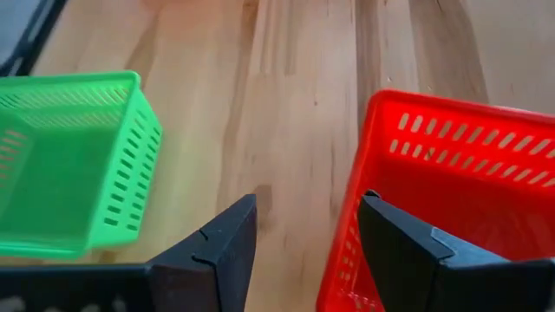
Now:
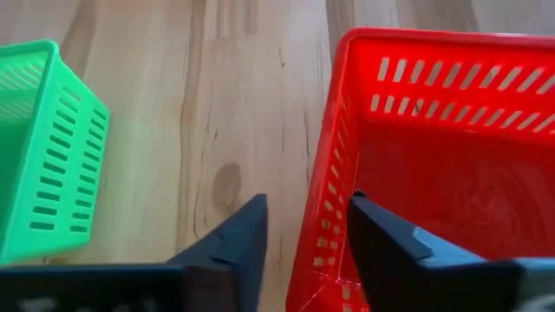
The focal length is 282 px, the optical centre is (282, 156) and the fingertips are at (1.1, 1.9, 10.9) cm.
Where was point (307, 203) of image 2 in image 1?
[336, 227]
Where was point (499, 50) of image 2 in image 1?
[498, 119]
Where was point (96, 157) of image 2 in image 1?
[150, 167]
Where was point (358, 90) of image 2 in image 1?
[381, 135]
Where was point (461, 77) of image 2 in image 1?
[467, 134]
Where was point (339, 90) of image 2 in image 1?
[368, 135]
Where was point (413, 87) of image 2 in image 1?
[427, 137]
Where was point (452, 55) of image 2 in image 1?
[460, 117]
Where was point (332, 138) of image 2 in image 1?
[359, 175]
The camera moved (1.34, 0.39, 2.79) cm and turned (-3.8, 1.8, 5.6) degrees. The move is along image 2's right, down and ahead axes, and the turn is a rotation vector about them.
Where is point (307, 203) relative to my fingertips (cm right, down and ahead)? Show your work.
Same point in image 1: (336, 227)
Lens distortion: small
Corrected for the turn = (336, 227) rotated by (3.8, -1.8, -5.6) degrees = (332, 202)
Shift in x = 332 - 307 = 25 px
Pixels from centre = 332 - 282 = 50 px
Depth = (focal length × move right - pixels from centre × move ahead) / shift = (282 × 1.34 - 50 × 2.79) / 25 = (377.88 - 139.5) / 25 = 238.38 / 25 = 9.5 cm
Right of the camera = (x - centre x) × depth / focal length = (307 - 282) × 9.5 / 282 = 0.8 cm
Down from the camera = (y - centre y) × depth / focal length = (203 - 156) × 9.5 / 282 = 1.6 cm
Offset = (right, down, depth) - fingertips = (0.8, 1.6, 9.5) - (1.1, 1.9, 10.9) = (-0.3, -0.3, -1.4) cm
Would closing now pinch that exact spot? yes
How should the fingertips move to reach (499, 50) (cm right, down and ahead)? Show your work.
Same point in image 1: (498, 119)
Lens distortion: small
Corrected for the turn = (498, 119) rotated by (3.8, -1.8, -5.6) degrees = (482, 81)
Shift in y = 81 - 50 = 31 px
Pixels from centre = 81 - 156 = -75 px
Depth = (focal length × move down - pixels from centre × move ahead) / shift = (282 × 0.39 - (-75) × 2.79) / 31 = (109.98 - (-209.25)) / 31 = 319.23 / 31 = 10.3 cm
Right of the camera ≈ 8.1 cm
Down from the camera ≈ -3.9 cm
Offset = (right, down, depth) - fingertips = (8.1, -3.9, 10.3) - (1.1, 1.9, 10.9) = (7.0, -5.8, -0.6) cm
Would closing now pinch that exact spot? no
